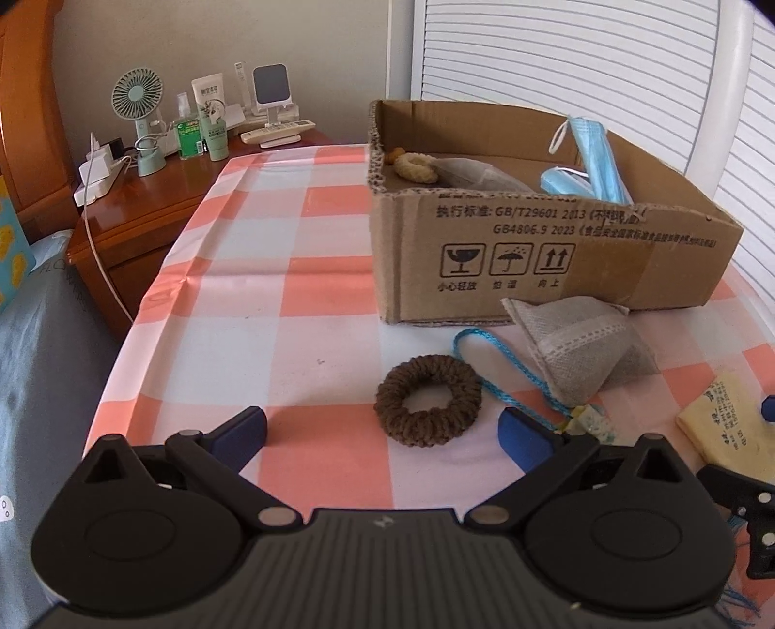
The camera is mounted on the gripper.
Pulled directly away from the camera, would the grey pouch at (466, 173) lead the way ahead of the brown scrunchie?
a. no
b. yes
b
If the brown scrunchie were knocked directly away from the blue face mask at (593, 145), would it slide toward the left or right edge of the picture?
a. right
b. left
b
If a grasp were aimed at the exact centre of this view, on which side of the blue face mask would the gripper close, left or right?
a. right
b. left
b
